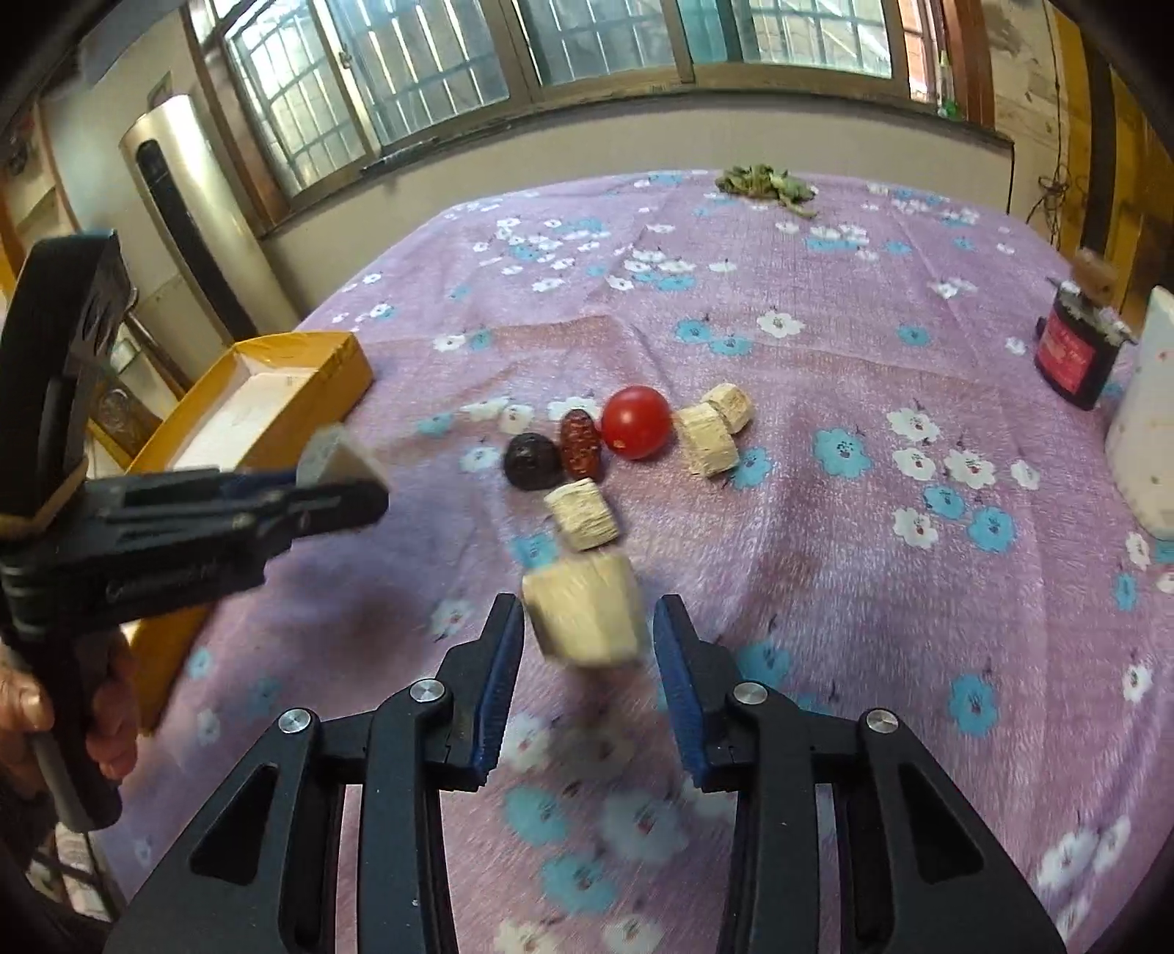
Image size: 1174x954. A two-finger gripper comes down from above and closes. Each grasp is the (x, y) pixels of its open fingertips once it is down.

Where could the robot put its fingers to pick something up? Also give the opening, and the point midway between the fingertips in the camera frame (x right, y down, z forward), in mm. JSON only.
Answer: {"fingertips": [[537, 550], [634, 505]], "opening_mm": 40, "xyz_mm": [1, 14, 168]}

